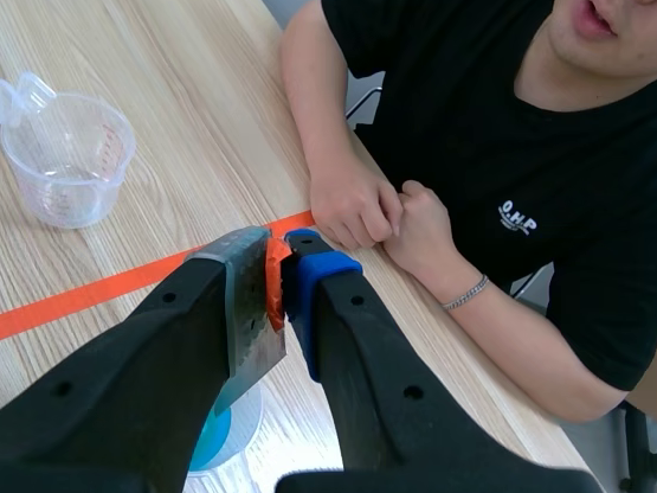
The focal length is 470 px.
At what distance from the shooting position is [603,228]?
1.744 feet

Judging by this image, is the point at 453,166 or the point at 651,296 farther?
the point at 453,166

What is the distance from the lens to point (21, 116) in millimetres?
359

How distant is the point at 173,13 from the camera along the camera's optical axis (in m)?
0.605

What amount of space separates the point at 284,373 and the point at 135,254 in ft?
0.583

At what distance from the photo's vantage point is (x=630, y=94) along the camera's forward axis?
0.481m

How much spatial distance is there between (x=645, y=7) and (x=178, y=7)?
538 mm

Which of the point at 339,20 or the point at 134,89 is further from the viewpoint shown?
the point at 339,20

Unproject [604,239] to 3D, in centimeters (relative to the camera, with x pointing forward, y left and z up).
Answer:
(53.2, -31.7, 0.8)

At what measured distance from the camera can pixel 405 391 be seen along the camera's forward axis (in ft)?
0.226

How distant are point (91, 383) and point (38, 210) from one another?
375 mm

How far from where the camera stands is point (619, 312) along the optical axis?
20.42 inches

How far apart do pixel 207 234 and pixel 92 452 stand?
0.422m

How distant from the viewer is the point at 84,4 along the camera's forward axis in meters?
0.539

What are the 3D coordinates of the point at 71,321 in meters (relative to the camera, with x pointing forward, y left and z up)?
(0.371, 0.208, -0.061)

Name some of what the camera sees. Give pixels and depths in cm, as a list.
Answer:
- empty measuring cup [63,155]: 41.8 cm

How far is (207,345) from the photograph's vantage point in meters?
0.097

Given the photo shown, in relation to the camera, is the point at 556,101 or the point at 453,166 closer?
the point at 556,101
